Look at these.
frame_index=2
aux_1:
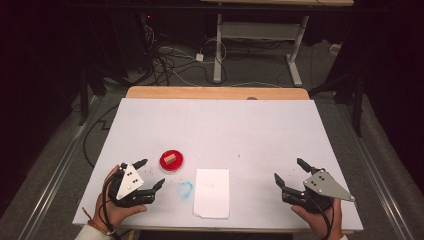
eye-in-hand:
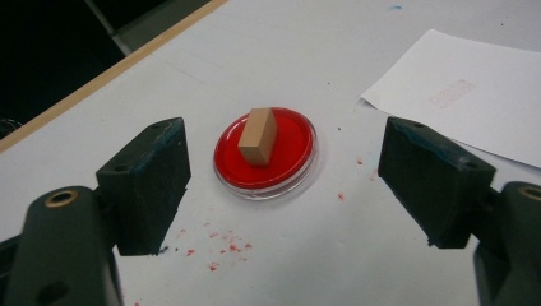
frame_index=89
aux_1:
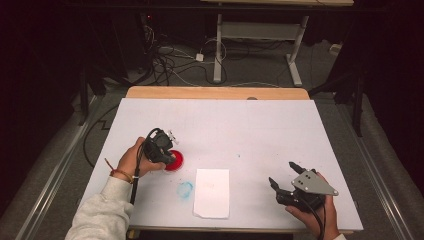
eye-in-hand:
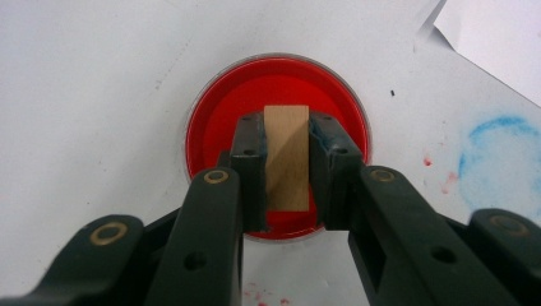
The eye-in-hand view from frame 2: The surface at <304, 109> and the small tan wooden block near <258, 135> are 0.074 m apart.
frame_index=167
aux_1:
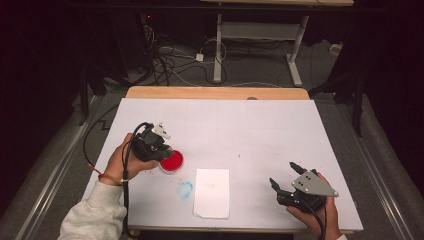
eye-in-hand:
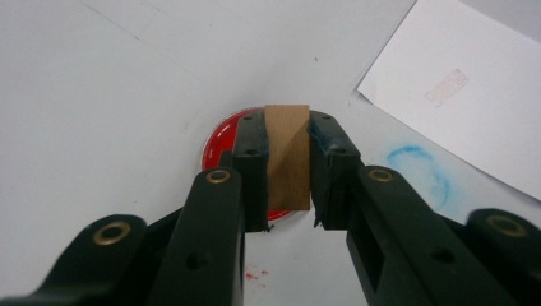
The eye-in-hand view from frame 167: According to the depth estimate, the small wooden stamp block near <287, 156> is 0.100 m from the camera.
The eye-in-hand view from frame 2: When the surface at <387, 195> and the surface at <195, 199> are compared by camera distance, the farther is the surface at <195, 199>.
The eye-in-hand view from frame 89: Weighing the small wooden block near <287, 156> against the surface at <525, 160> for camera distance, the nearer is the small wooden block near <287, 156>.
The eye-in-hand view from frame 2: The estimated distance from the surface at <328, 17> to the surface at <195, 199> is 0.258 m.
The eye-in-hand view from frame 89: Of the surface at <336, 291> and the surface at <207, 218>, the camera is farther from the surface at <336, 291>.
